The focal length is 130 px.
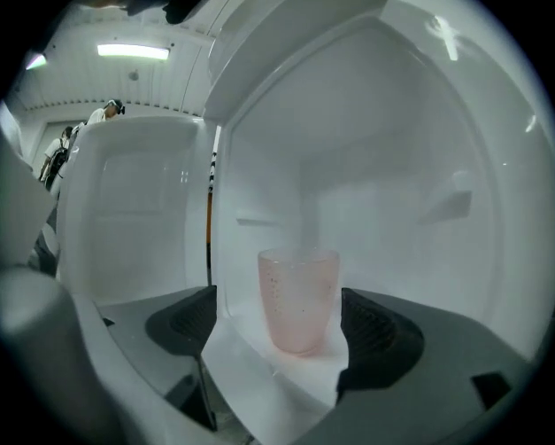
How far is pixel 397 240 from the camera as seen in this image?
0.141m

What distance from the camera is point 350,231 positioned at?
0.194m

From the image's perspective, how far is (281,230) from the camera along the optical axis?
9.75 inches

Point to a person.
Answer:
(111,111)

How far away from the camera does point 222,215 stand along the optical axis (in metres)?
0.184

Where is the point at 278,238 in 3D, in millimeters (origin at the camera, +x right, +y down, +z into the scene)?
(2, 28, 242)

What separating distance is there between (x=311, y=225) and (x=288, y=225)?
4.5 centimetres

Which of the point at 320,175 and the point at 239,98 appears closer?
the point at 239,98

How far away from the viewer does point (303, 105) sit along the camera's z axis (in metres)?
0.141

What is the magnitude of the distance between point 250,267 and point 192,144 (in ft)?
0.741

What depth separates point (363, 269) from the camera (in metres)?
0.175

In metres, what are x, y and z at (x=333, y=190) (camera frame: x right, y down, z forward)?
(0.097, -0.056, 0.218)

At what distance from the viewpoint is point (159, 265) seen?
0.173 metres

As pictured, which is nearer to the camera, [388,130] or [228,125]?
[388,130]

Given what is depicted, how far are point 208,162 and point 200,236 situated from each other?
11.5 centimetres

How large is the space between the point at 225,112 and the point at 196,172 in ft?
0.357

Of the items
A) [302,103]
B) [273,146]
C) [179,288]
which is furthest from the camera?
[273,146]

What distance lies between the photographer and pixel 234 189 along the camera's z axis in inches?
7.62
